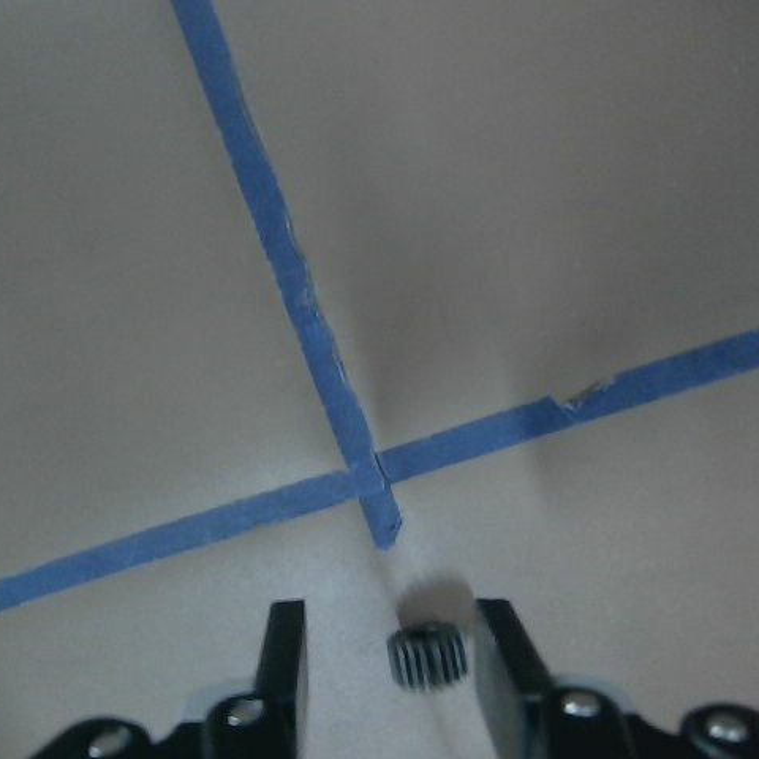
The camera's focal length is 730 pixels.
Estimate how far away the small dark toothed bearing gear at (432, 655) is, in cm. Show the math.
Actual size ≈ 2.1 cm
Edge pixels: (392, 663), (463, 649)
Size in the image = √((463 − 392)² + (663 − 649)²) = 72 px
Depth = focal length × actual size / size in the image = 730 × 2.1 / 72 = 21.3 cm
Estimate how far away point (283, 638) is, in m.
0.138
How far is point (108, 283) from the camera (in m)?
0.206
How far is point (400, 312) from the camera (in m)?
0.196
